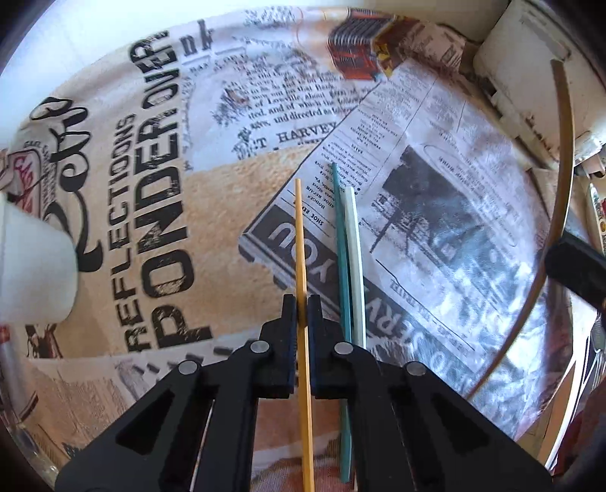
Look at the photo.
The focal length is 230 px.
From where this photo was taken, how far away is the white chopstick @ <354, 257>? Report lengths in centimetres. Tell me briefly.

Looks like 13.8 centimeters.

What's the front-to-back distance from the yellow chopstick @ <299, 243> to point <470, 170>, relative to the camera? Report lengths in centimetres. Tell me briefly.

4.0 centimeters farther.

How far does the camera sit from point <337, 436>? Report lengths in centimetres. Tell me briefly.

Close to 11.4 centimeters.

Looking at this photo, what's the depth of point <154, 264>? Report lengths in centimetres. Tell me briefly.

Looks like 13.0 centimeters.

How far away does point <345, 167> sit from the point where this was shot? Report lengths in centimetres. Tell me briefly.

The camera is 15.6 centimeters from point <345, 167>.

